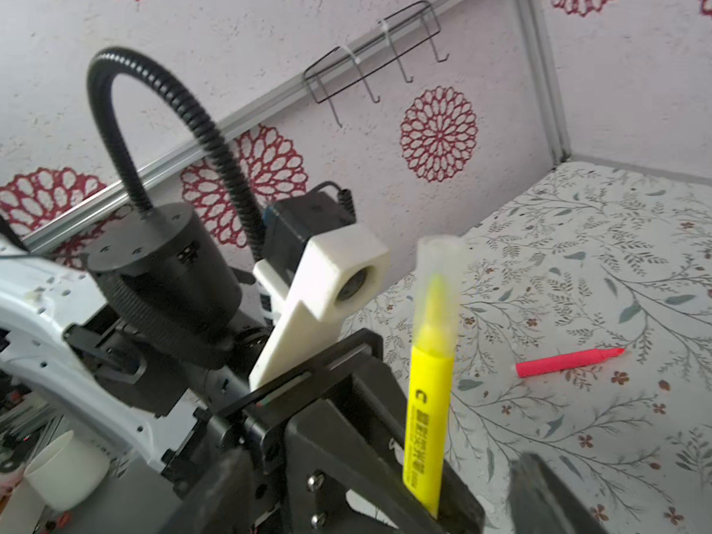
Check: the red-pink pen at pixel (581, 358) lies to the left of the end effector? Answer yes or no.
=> no
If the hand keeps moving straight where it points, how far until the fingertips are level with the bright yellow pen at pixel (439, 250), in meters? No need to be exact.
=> 0.05 m
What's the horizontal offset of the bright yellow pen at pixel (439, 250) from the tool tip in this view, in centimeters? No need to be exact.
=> right 2 cm
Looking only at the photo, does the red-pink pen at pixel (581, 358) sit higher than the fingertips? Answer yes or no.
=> yes
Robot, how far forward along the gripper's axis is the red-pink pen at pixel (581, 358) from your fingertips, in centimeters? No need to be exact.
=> 29 cm
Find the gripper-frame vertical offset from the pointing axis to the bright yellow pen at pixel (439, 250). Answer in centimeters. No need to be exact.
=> up 3 cm
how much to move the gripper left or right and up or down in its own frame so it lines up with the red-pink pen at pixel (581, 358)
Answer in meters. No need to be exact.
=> right 0.23 m, down 0.22 m
